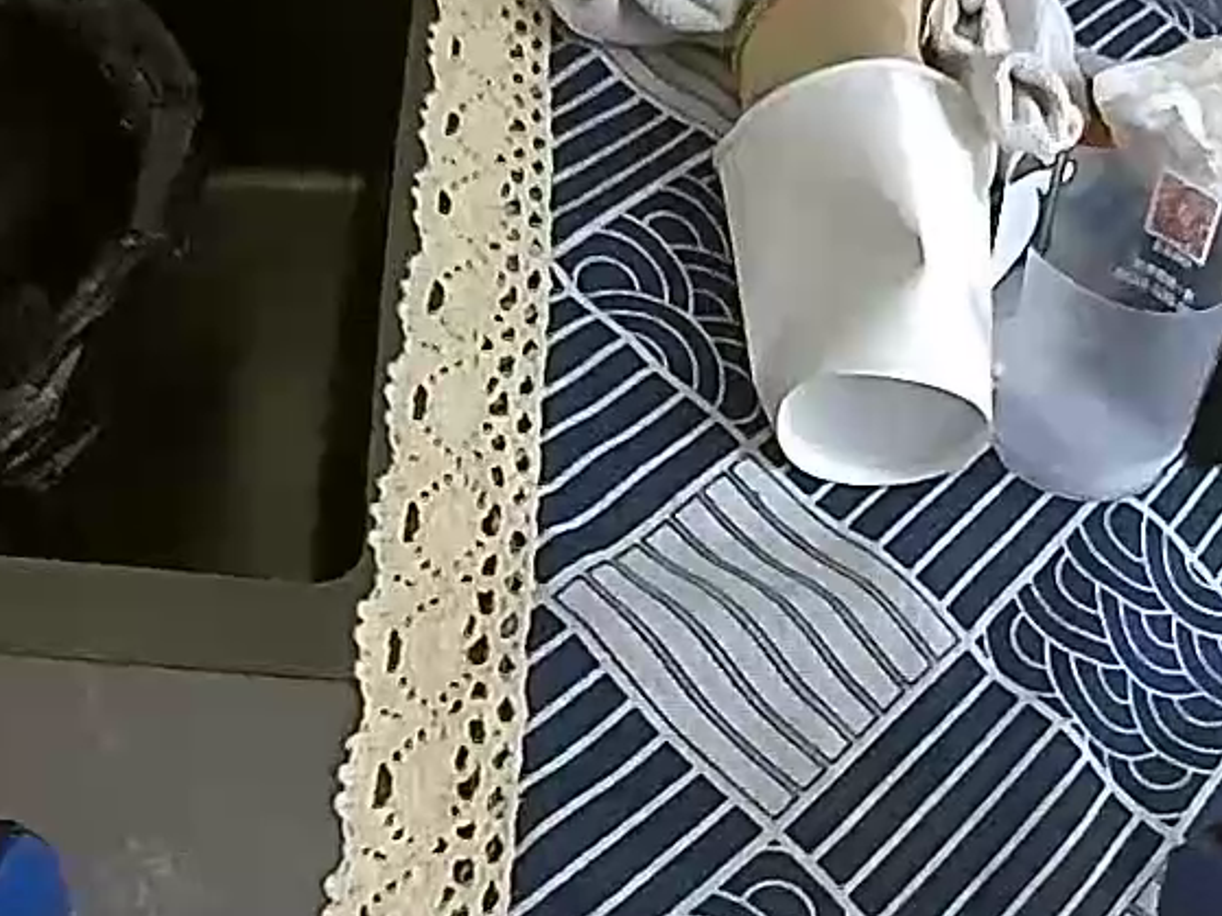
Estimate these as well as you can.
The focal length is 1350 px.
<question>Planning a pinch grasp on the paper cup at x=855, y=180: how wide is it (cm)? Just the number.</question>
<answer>6.4</answer>
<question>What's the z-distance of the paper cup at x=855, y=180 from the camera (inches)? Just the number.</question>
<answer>12.8</answer>
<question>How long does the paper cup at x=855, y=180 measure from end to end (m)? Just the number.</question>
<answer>0.108</answer>
